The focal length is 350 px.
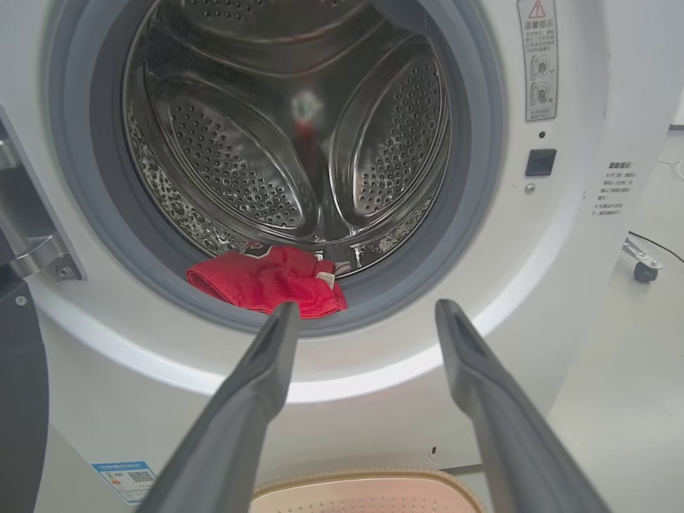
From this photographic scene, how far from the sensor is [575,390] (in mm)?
577

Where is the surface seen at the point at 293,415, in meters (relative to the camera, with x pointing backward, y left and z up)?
(-0.362, 0.048, -0.164)

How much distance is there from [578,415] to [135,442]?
625 mm

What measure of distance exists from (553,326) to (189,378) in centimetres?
34.8

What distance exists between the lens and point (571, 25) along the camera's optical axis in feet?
0.653

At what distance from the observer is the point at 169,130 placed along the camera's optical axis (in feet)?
1.741

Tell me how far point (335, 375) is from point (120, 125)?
288mm

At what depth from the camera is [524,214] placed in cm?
27.1

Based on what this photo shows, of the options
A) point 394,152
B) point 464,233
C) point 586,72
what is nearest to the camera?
point 586,72

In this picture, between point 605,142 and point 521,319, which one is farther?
point 521,319

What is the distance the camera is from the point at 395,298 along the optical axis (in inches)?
12.20

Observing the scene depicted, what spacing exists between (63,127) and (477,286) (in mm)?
331

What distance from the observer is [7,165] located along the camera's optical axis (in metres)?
0.226

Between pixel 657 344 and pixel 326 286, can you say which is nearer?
pixel 326 286

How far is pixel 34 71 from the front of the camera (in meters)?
0.207

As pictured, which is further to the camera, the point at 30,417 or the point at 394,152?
the point at 394,152

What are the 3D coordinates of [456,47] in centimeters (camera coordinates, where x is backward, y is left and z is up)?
(-20.4, -7.0, 12.7)

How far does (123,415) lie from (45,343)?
0.105m

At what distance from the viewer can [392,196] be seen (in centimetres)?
58.9

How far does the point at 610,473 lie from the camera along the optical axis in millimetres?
458

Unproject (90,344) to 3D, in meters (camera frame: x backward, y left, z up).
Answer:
(-0.301, 0.211, -0.074)

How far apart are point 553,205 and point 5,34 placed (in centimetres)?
37.9

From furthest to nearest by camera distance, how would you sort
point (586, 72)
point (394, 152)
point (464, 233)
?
point (394, 152)
point (464, 233)
point (586, 72)
